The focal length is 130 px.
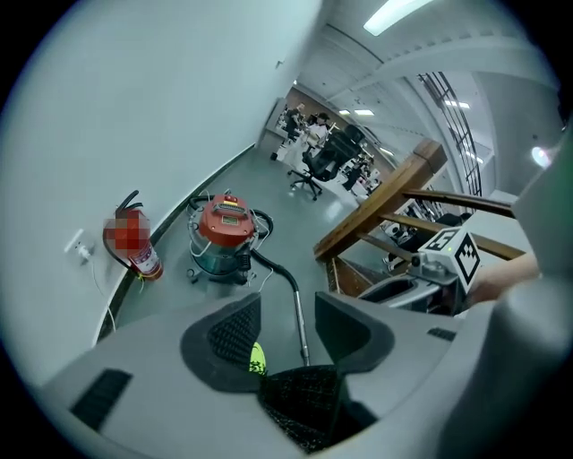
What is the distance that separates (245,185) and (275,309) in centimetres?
128.4

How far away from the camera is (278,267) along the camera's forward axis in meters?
0.954

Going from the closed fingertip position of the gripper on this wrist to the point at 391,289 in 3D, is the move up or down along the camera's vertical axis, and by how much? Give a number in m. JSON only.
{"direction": "down", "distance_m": 0.044}

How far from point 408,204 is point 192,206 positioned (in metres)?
4.409

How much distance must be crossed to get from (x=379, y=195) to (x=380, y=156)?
5401 mm

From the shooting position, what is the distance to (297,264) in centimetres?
110.6

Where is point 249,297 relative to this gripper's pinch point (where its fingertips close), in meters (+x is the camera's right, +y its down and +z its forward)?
(-0.032, -0.009, -0.030)

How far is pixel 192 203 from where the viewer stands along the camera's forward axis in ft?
2.708

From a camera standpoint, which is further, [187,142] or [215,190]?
[215,190]

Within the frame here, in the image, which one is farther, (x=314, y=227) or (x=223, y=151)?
(x=314, y=227)

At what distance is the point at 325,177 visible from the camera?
187.6 cm

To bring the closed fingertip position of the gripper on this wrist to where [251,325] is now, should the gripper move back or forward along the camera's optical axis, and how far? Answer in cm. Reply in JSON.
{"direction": "back", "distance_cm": 3.4}

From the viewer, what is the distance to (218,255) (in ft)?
1.627

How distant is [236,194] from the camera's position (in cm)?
129.4

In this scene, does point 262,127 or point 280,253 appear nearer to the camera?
point 280,253

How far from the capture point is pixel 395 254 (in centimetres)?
66.0

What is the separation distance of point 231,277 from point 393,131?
5527 mm

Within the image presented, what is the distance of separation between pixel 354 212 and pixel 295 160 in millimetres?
2227

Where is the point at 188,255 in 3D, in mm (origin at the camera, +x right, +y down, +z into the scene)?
(-587, 168, 700)

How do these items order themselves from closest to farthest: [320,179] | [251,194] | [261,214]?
[261,214] < [251,194] < [320,179]

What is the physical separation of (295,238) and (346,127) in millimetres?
1482

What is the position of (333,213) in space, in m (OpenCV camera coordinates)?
(0.779, -0.234, 2.160)

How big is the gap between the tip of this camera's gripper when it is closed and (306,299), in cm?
95.4

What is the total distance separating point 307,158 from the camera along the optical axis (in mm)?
1846

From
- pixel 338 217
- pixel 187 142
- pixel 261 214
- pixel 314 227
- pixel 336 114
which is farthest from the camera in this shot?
pixel 336 114

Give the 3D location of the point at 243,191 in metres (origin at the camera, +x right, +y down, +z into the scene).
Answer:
(-0.461, -0.389, 1.374)

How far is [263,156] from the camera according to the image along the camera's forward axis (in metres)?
2.295
